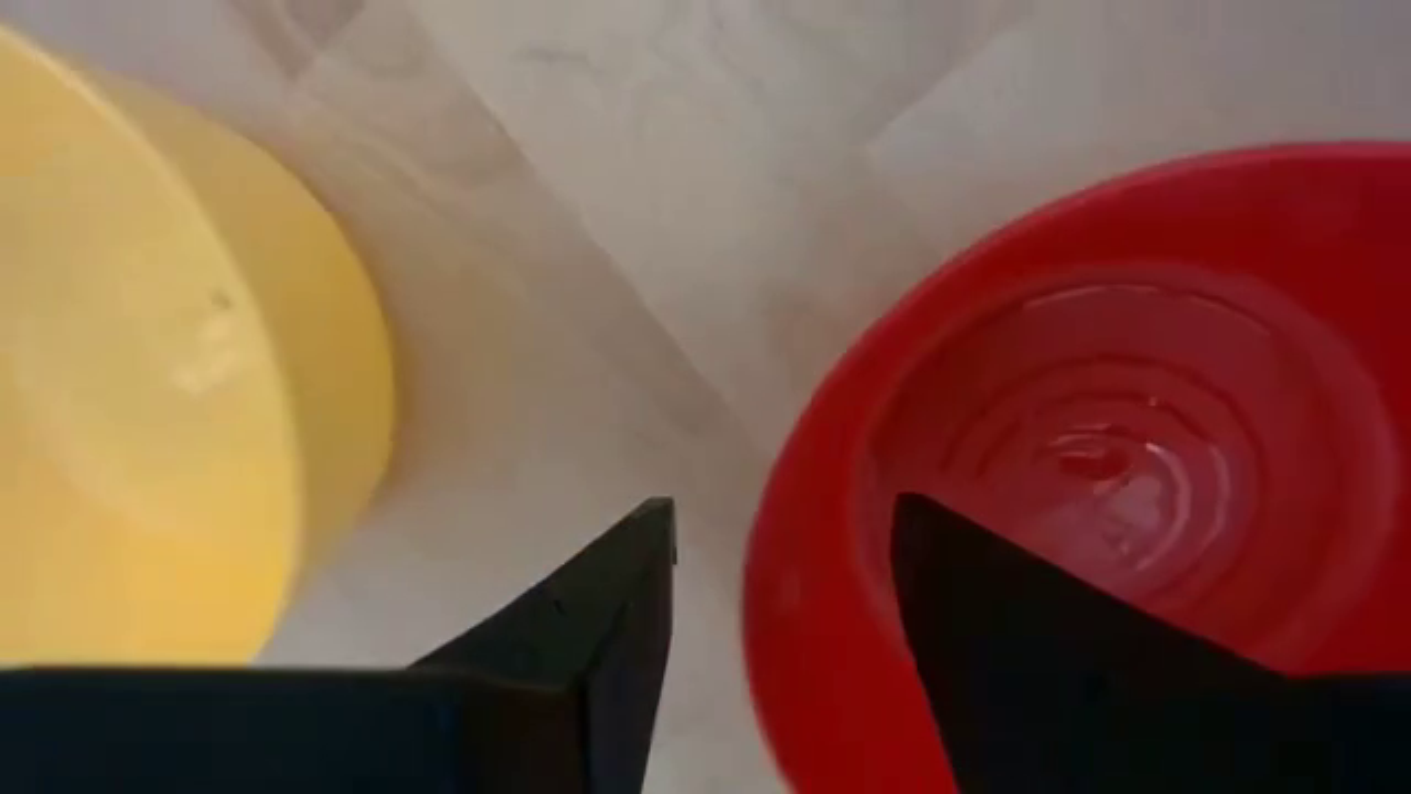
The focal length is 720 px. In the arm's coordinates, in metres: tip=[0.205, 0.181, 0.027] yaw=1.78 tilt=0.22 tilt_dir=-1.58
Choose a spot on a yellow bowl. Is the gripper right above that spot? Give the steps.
Yellow bowl: at (199, 362)
Where the gripper would land: (792, 471)
Gap right in the picture ~ -0.128 m
Gap up in the picture ~ 0.012 m
Picture right, in the arm's axes = (cos(yaw), sin(yaw)) = (cos(1.78), sin(1.78)) = (-0.208, 0.978)
Picture up, in the arm's axes = (-sin(yaw), cos(yaw)) = (-0.978, -0.208)
Move = gap right * picture right + gap up * picture up = -0.128 * (-0.208, 0.978) + 0.012 * (-0.978, -0.208) = (0.015, -0.128) m
Target = tip + move = (0.205, 0.181) + (0.015, -0.128) = (0.220, 0.053) m
Distance to move = sqrt(0.015**2 + (-0.128)**2) = 0.129 m
Lined up (within 0.02 m)? 0.129 >= 0.02, so no
